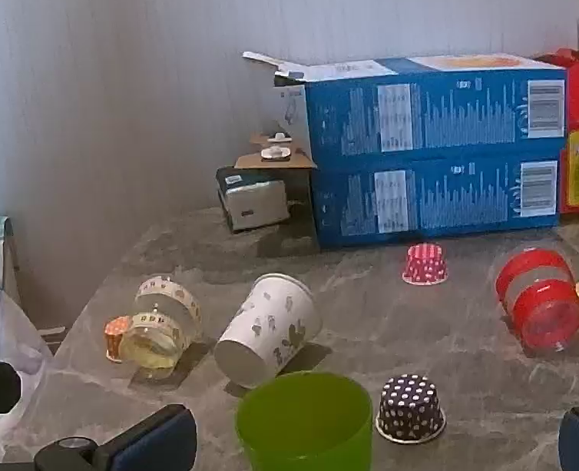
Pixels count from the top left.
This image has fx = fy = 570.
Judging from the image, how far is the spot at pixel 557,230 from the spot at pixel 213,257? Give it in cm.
43.2 cm
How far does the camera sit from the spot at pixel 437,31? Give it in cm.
83.7 cm
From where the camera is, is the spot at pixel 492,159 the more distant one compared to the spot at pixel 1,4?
no
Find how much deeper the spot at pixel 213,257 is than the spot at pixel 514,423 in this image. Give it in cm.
37.2 cm
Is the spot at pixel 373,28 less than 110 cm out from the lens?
yes
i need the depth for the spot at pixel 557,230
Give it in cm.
64.4 cm
